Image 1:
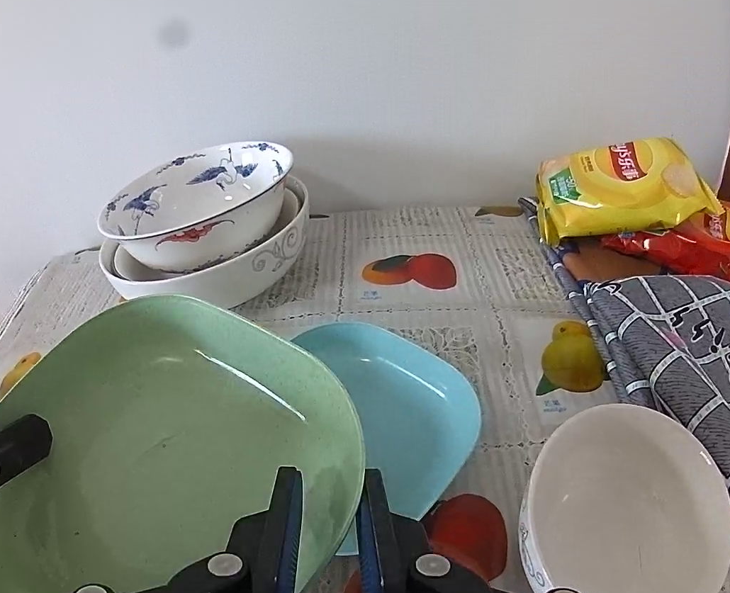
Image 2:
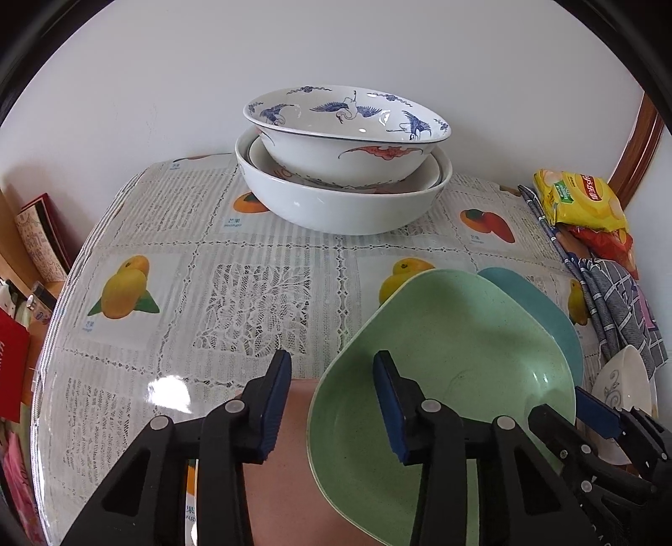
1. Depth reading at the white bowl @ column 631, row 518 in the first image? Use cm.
19.8
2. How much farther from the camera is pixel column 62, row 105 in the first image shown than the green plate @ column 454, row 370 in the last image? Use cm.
25.8
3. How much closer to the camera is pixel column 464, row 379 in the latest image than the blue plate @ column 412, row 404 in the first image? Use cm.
14.3
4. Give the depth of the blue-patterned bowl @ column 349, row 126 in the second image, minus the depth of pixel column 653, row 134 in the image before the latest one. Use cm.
-18.5
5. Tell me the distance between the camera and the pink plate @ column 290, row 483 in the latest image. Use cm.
11.2
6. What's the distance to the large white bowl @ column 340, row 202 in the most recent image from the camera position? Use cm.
15.6
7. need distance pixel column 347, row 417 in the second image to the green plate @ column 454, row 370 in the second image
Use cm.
6.8
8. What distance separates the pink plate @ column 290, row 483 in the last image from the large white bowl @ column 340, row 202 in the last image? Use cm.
17.0
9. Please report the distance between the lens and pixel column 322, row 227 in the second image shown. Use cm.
18.9
